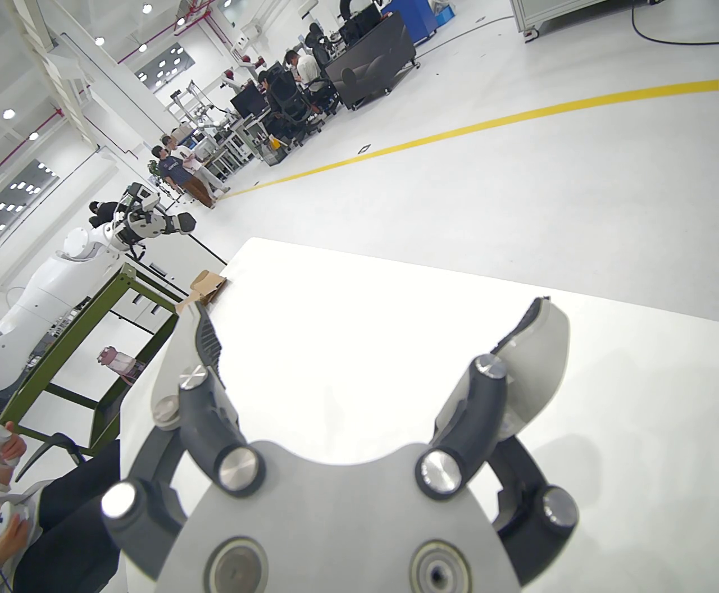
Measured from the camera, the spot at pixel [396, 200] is 1.72 m away.
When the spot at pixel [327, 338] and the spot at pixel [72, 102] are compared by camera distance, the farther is the spot at pixel [72, 102].
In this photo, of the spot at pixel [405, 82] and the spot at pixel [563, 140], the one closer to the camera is the spot at pixel [563, 140].
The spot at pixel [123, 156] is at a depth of 5.21 m.
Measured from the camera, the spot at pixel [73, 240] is 0.58 m away.
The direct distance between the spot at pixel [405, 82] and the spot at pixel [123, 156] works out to 5.76 m.
